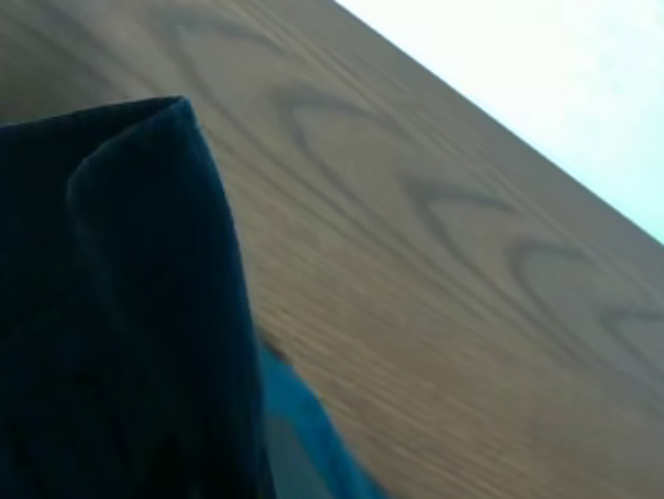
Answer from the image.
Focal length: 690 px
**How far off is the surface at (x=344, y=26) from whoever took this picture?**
45.6 cm

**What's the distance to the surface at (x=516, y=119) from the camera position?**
53.2 cm

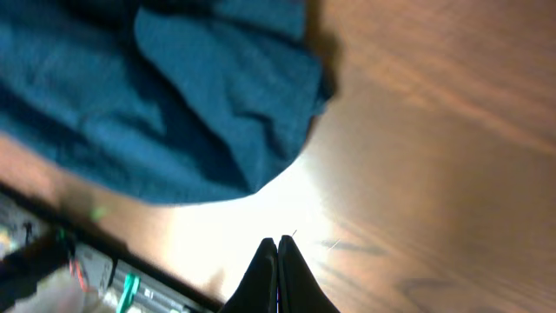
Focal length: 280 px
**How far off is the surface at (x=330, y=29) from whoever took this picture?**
31.2 cm

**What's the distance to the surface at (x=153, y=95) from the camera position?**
33.2 cm

